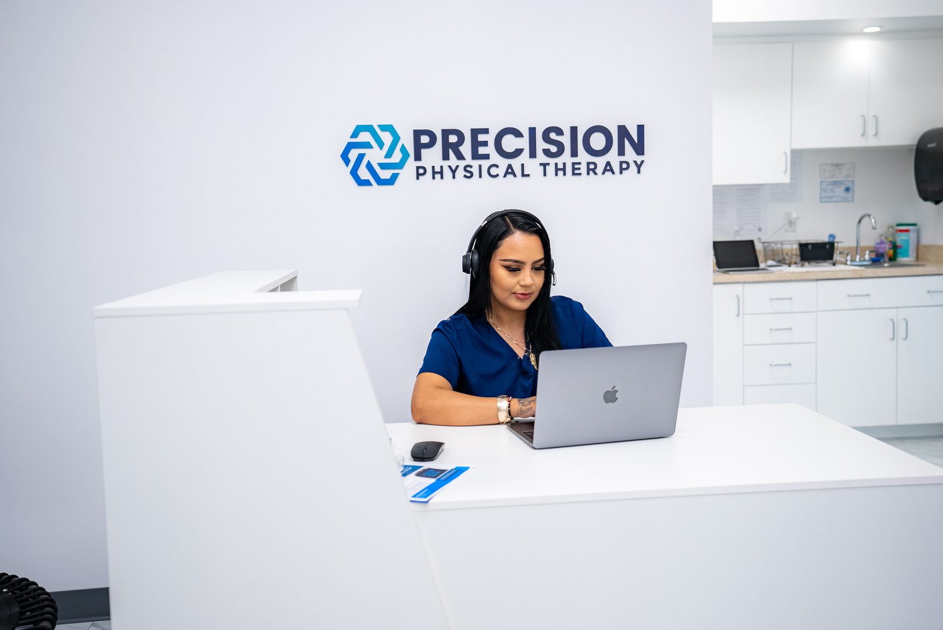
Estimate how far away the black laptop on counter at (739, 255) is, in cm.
454.7
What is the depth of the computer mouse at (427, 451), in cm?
162.8
